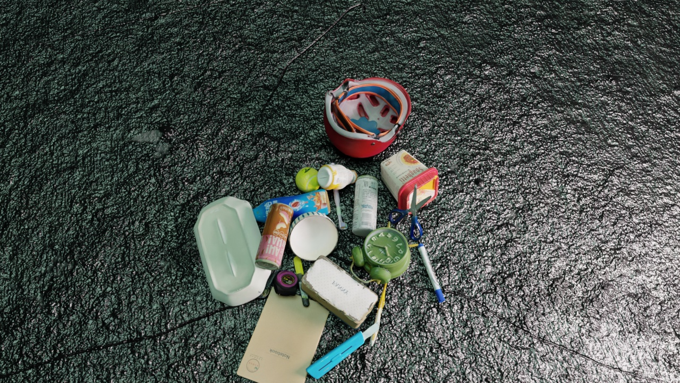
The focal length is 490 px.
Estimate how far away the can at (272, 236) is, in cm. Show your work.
Edges: (282, 203), (266, 269)
Real size ≈ 15.5 cm
Apparent size = √((282 − 266)² + (269 − 203)²) = 68 px
Depth = focal length × real size ÷ apparent size = 490 × 15.5 ÷ 68 = 111.7 cm
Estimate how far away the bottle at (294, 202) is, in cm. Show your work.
Edges: (253, 212), (329, 201)
Real size ≈ 18.8 cm
Apparent size = √((329 − 253)² + (212 − 201)²) = 77 px
Depth = focal length × real size ÷ apparent size = 490 × 18.8 ÷ 77 = 119.6 cm
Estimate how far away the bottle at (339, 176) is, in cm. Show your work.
Edges: (316, 176), (357, 176)
Real size ≈ 10.1 cm
Apparent size = 357 − 316 = 41 px
Depth = focal length × real size ÷ apparent size = 490 × 10.1 ÷ 41 = 120.7 cm
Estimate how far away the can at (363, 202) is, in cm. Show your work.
Edges: (367, 174), (363, 236)
Real size ≈ 15.3 cm
Apparent size = √((367 − 363)² + (236 − 174)²) = 62 px
Depth = focal length × real size ÷ apparent size = 490 × 15.3 ÷ 62 = 120.9 cm
